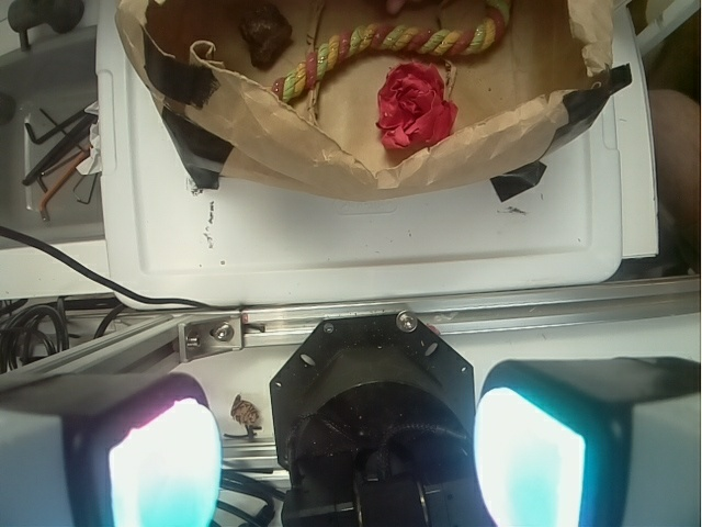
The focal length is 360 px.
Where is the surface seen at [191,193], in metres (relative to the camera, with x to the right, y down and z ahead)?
(-0.117, -0.062, 0.295)

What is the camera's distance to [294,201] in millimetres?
293

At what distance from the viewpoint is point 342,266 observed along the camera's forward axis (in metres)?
0.293

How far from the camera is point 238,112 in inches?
6.30

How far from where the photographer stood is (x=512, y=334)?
29.5 cm

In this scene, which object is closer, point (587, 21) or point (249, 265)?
point (587, 21)

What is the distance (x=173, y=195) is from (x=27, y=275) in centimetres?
17.5

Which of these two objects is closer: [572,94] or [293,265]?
[572,94]

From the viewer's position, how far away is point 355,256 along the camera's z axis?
11.52 inches

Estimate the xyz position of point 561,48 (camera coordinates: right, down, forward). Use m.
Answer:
(0.163, -0.157, 0.241)

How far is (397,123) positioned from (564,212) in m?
0.155

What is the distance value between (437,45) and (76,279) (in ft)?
1.207

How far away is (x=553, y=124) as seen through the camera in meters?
0.159

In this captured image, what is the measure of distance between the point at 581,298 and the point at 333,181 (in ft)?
0.802

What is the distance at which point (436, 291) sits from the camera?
0.955ft

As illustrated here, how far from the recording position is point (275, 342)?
303 mm

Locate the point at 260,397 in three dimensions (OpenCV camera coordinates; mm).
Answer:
(-67, 118, 328)

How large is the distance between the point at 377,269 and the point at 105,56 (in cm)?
29.3

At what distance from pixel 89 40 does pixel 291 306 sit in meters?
0.317

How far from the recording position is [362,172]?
151 mm

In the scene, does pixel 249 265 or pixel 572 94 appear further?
pixel 249 265
